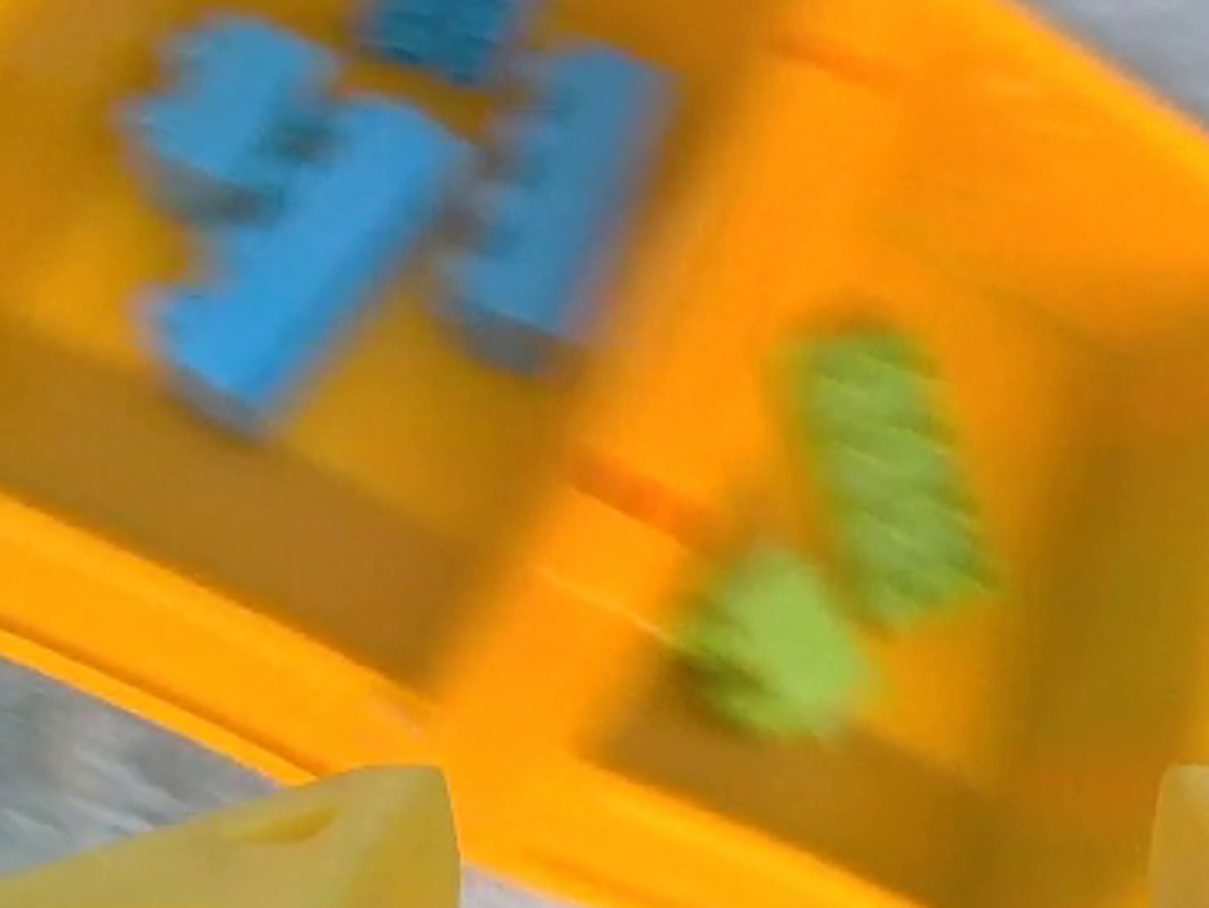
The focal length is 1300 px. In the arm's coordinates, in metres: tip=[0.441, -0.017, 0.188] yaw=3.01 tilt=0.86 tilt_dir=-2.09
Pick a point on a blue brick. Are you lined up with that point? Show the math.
Blue brick: pixel (299, 266)
Spot straight below the gripper: (479, 817)
Error right in the picture ≈ -0.037 m
Error up in the picture ≈ 0.092 m
Picture right, in the arm's axes = (cos(yaw), sin(yaw)) = (cos(3.01), sin(3.01)) = (-0.991, 0.131)
Picture up, in the arm's axes = (-sin(yaw), cos(yaw)) = (-0.131, -0.991)
Move = error right × picture right + error up × picture up = -0.037 × (-0.991, 0.131) + 0.092 × (-0.131, -0.991) = (0.025, -0.096) m
New position = tip + move = (0.441, -0.017) + (0.025, -0.096) = (0.466, -0.113) m
Distance to move = √(0.025² + (-0.096)²) = 0.099 m
Lined up (within 0.02 m)? 0.099 ≥ 0.02, so no
